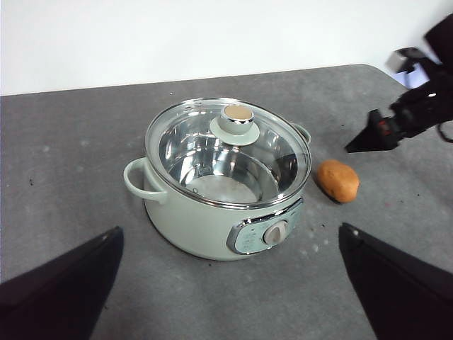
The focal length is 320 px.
[request] Tell me the width of the potato in the real world.
[reply] 8.3 cm
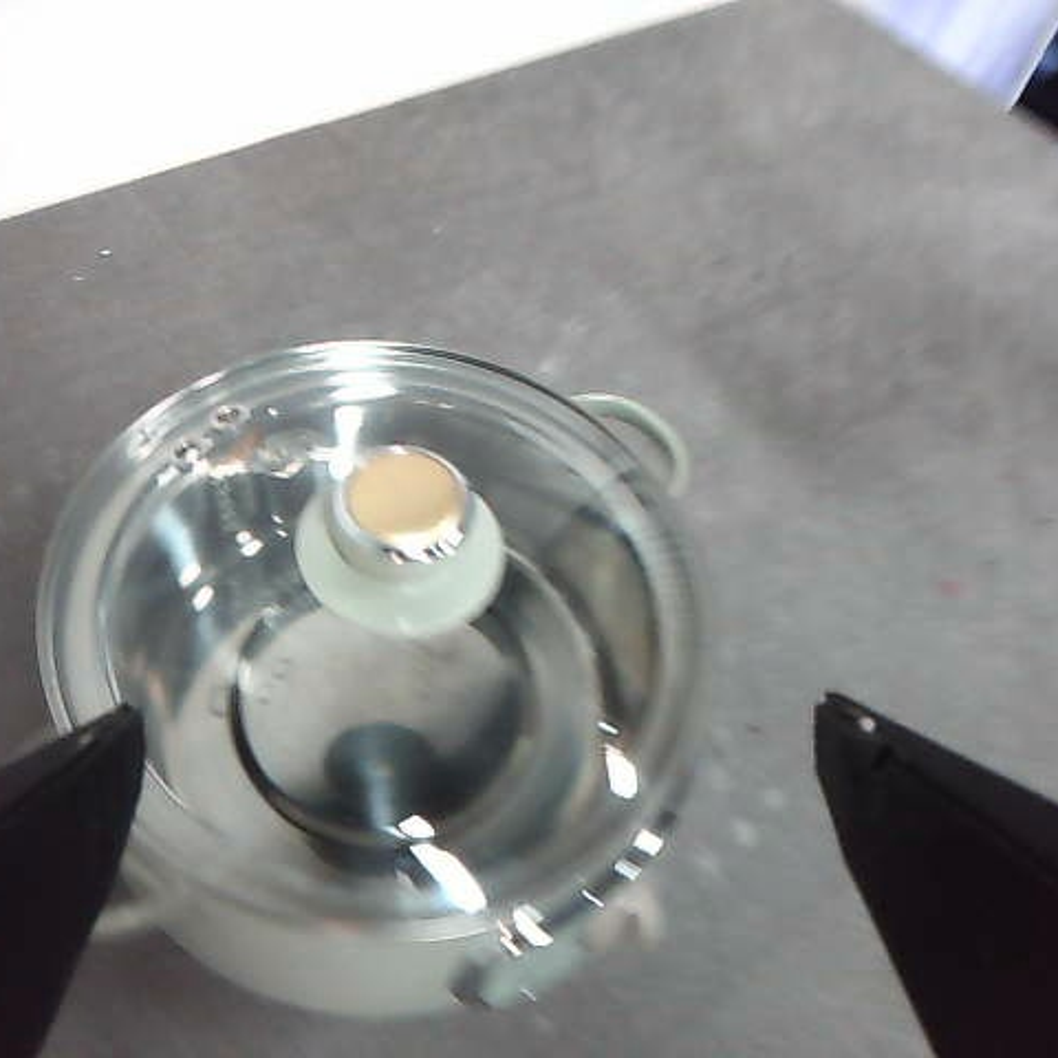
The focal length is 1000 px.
[request] Tell me the width of the lid in the real world.
[reply] 23.6 cm
